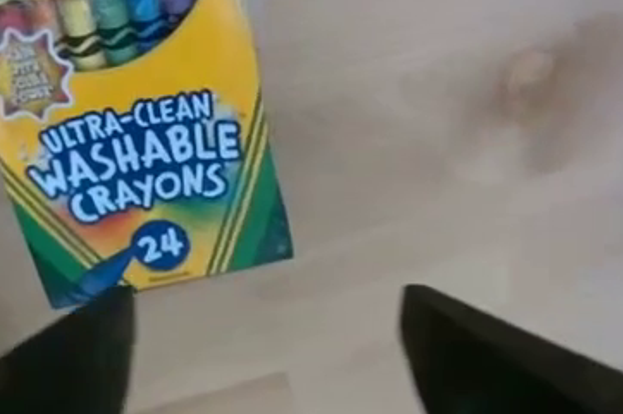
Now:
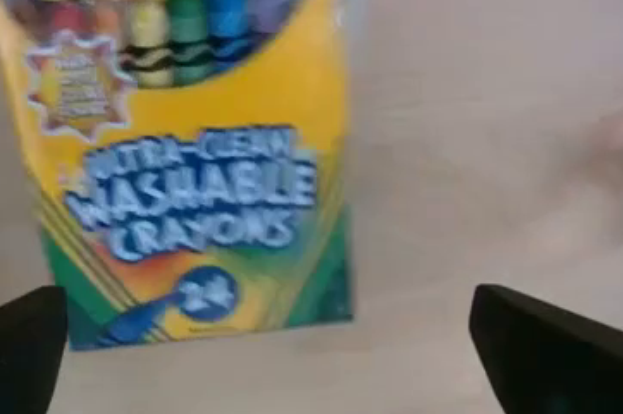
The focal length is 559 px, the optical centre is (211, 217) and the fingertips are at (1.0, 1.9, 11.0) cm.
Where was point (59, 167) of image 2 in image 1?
[19, 146]
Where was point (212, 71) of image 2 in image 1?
[137, 50]
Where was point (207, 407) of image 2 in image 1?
[185, 359]
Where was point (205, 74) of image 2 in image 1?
[131, 54]
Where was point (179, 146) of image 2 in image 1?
[117, 117]
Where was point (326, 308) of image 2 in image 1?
[267, 249]
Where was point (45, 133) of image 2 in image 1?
[4, 118]
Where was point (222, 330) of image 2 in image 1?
[178, 277]
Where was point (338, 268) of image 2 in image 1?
[271, 212]
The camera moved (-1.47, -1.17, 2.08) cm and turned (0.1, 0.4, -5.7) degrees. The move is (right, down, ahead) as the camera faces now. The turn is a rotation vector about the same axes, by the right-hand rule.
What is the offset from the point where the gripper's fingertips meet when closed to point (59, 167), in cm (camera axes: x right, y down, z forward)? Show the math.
Match in image 1: (19, 146)
Lens distortion: small
With the camera's turn undone = (19, 146) rotated by (-0.1, -0.4, 5.7) degrees = (23, 128)
Parallax in y = 128 − 167 = -39 px
Pixels from centre = 128 − 217 = -89 px
Depth = (focal length × move down − pixels from centre × move ahead) / parallax = (559 × (-1.17) − (-89) × 2.08) / (-39) = (-654.03 − (-185.12)) / (-39) = -468.91 / (-39) = 12.0 cm
Right of the camera = (x − centre x) × depth / focal length = (59 − 211) × 12.0 / 559 = -3.3 cm
Down from the camera = (y − centre y) × depth / focal length = (167 − 217) × 12.0 / 559 = -1.1 cm
From the fingertips = (right, down, depth) − fingertips = (-3.3, -1.1, 12.0) − (1.0, 1.9, 11.0) = (-4.3, -3.0, 1.0) cm
Would the fingertips close on that exact spot? no
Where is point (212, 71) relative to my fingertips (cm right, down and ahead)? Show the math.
Match in image 1: (137, 50)
Lens distortion: small
With the camera's turn undone = (137, 50) rotated by (-0.1, -0.4, 5.7) degrees = (150, 44)
Parallax in x = 150 − 212 = -62 px
Pixels from centre = 150 − 211 = -61 px
Depth = (focal length × move right − pixels from centre × move ahead) / parallax = (559 × (-1.47) − (-61) × 2.08) / (-62) = (-821.73 − (-126.88)) / (-62) = -694.85 / (-62) = 11.2 cm
Right of the camera = (x − centre x) × depth / focal length = (212 − 211) × 11.2 / 559 = 0.0 cm
Down from the camera = (y − centre y) × depth / focal length = (71 − 217) × 11.2 / 559 = -2.9 cm
From the fingertips = (right, down, depth) − fingertips = (0.0, -2.9, 11.2) − (1.0, 1.9, 11.0) = (-1.0, -4.8, 0.2) cm
Would the fingertips close on that exact spot? no
